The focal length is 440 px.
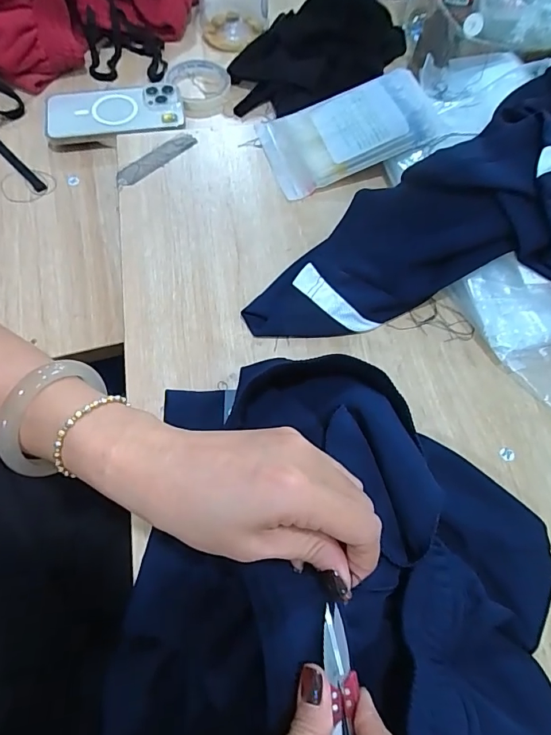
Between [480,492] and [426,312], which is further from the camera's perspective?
[426,312]

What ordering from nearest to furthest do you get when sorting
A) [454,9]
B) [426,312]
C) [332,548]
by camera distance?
[332,548]
[426,312]
[454,9]

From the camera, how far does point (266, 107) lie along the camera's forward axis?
589mm

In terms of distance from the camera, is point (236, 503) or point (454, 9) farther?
point (454, 9)

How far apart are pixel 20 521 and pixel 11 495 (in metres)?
0.03

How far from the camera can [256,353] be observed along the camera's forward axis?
1.291 feet

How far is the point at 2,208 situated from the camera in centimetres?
49.4

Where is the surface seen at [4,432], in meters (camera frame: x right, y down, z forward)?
(-0.153, 0.036, 0.250)

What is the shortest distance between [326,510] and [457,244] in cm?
27.2

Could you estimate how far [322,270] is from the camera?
41.4 centimetres

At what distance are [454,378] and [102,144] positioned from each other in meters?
0.48

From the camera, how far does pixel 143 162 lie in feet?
1.55

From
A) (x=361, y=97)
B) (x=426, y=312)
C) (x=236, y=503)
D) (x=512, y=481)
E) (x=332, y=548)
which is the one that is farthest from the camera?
(x=361, y=97)

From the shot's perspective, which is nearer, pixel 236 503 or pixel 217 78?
pixel 236 503

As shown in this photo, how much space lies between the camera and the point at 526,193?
14.36 inches

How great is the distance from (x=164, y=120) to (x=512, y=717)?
0.63m

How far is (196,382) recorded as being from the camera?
37.9 cm

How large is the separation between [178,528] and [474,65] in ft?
1.82

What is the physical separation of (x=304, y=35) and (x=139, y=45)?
23.0cm

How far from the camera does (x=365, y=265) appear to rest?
40.3 centimetres

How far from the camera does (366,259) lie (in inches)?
15.85

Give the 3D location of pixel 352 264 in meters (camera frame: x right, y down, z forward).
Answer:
(0.070, -0.095, 0.407)

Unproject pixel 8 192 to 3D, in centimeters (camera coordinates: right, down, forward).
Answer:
(-30.4, -20.0, 50.5)
